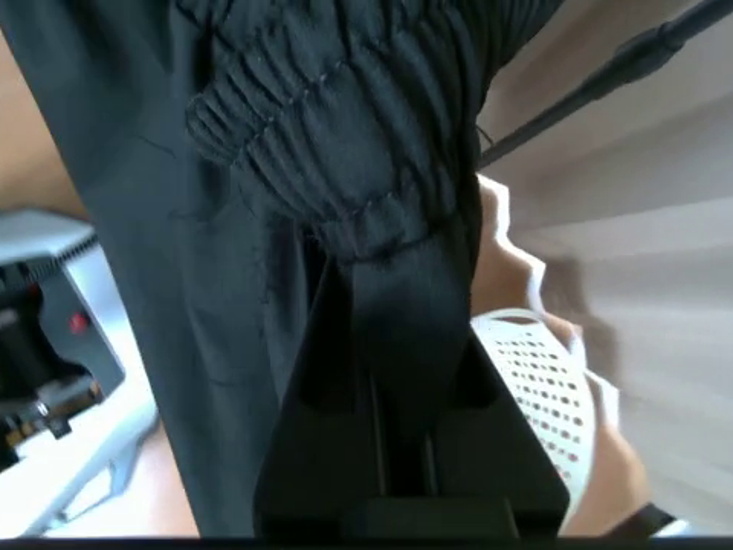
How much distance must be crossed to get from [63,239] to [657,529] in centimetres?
150.8

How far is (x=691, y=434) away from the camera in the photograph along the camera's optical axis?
1.034 metres

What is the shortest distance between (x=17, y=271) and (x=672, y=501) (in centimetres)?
153.3

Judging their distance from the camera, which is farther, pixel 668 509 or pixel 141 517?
pixel 668 509

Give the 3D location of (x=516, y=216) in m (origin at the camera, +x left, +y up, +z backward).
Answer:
(-0.357, 0.143, -1.199)

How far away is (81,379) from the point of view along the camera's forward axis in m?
0.876

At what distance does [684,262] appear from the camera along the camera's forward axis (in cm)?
81.6

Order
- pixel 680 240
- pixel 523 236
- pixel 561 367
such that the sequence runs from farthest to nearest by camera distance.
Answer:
pixel 523 236
pixel 561 367
pixel 680 240

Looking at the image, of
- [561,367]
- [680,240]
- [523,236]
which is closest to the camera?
[680,240]

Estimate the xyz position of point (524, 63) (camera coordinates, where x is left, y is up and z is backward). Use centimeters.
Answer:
(-27.4, 37.0, -87.0)

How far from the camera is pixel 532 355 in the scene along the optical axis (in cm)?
100.7

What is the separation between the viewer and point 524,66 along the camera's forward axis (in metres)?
0.870

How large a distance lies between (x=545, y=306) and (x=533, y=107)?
21.37 inches

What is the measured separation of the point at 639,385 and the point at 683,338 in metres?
0.289

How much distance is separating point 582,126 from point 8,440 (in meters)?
1.232

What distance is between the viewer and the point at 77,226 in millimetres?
836

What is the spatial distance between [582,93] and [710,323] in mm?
502

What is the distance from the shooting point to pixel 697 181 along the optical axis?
2.237ft

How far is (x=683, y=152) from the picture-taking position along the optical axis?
2.333 feet

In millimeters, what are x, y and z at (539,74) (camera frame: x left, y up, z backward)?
(-289, 338, -838)

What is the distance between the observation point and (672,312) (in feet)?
2.742

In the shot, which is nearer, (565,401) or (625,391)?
(565,401)

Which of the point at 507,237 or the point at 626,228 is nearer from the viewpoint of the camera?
the point at 626,228
